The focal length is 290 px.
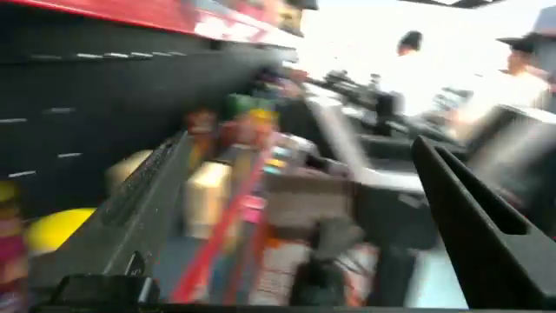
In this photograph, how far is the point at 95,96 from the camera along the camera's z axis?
597mm

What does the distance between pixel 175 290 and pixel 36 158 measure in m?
0.342

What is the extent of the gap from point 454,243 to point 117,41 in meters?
0.729

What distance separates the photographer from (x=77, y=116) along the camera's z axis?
563mm

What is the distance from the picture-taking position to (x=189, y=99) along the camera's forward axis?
101.1 centimetres

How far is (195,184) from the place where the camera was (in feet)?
2.108

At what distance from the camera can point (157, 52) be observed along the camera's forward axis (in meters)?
0.773

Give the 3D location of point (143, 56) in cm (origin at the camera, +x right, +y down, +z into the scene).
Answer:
(-34.9, -26.1, 71.9)

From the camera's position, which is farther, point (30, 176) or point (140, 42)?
point (140, 42)

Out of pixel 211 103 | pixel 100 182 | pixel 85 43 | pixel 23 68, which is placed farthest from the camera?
pixel 211 103

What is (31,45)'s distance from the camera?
44.9 cm

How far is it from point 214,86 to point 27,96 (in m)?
0.758

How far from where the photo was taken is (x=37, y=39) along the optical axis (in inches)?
17.94

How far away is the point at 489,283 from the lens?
0.081m

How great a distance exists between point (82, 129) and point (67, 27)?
193 mm

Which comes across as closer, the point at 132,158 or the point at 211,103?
the point at 132,158

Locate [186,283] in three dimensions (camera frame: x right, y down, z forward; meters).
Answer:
(-0.181, 0.239, 0.542)

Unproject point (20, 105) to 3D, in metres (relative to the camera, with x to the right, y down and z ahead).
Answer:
(-0.420, -0.086, 0.451)

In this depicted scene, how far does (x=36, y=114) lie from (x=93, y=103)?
0.125 m

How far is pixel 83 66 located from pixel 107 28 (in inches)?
3.96

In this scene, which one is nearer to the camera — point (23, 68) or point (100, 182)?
point (23, 68)

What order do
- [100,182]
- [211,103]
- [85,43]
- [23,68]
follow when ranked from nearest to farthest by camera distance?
[23,68] < [85,43] < [100,182] < [211,103]

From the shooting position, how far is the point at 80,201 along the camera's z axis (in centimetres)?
61.9
